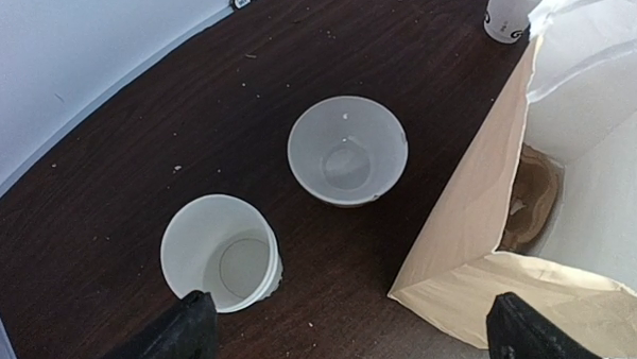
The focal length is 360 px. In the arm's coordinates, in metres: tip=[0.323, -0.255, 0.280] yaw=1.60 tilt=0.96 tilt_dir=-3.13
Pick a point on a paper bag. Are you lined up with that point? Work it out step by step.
Paper bag: pixel (598, 107)
Spot straight below the gripper: (347, 321)
Error right in the image ≈ 0.221 m
Error up in the image ≈ 0.153 m
Image right, in the arm's axes = (cos(yaw), sin(yaw)) = (cos(1.60), sin(1.60)) = (-0.029, 1.000)
Image up, in the arm's axes = (-sin(yaw), cos(yaw)) = (-1.000, -0.029)
Move = error right · image right + error up · image up = 0.221 · (-0.029, 1.000) + 0.153 · (-1.000, -0.029) = (-0.159, 0.217) m
Target = tip + move = (0.323, -0.255) + (-0.159, 0.217) = (0.164, -0.038) m
Distance to move = √((-0.159)² + 0.217²) = 0.269 m
Lined up (within 0.02 m)? 0.269 ≥ 0.02, so no
